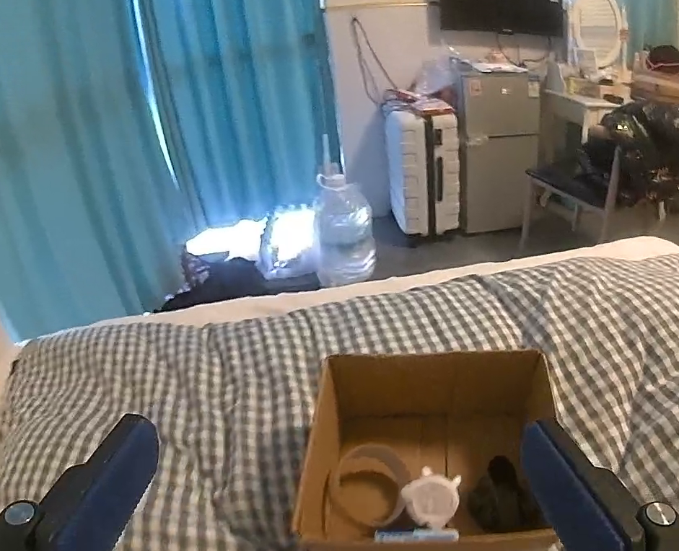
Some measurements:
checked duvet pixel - (212, 377)
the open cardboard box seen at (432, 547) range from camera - 27.9 cm.
